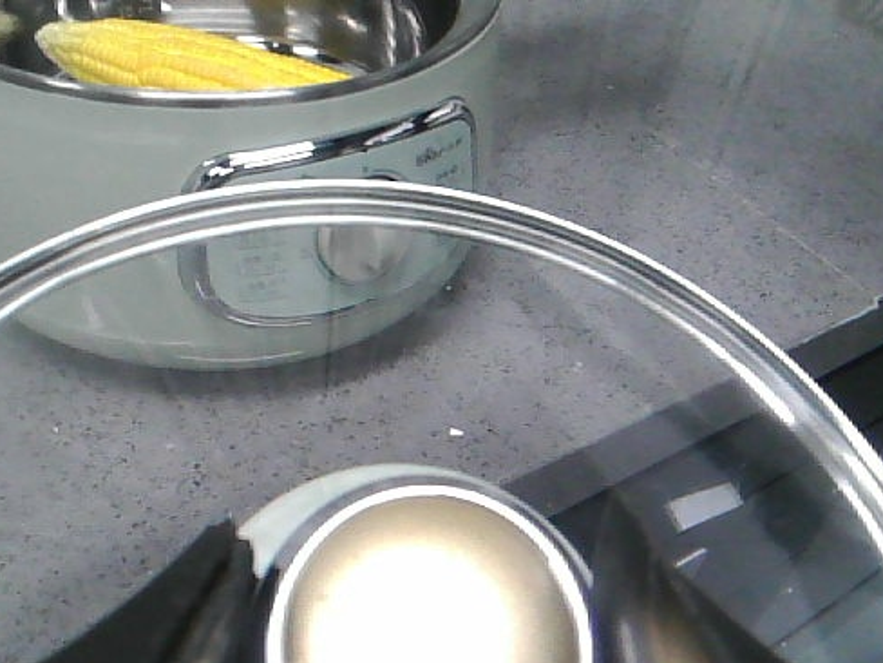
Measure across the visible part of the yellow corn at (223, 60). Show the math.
Real size ≈ 13.9 cm
Endpoints: (41, 45), (339, 70)
Size in the image = √((339 − 41)² + (70 − 45)²) = 299 px
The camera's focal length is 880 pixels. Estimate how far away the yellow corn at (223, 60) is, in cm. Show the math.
Depth = focal length × real size ÷ size in the image = 880 × 13.9 ÷ 299 = 40.9 cm
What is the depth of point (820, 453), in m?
0.198
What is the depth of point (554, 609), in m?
0.108
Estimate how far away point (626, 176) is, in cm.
51.4
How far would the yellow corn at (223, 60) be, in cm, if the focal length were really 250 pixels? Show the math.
Depth = focal length × real size ÷ size in the image = 250 × 13.9 ÷ 299 = 11.6 cm
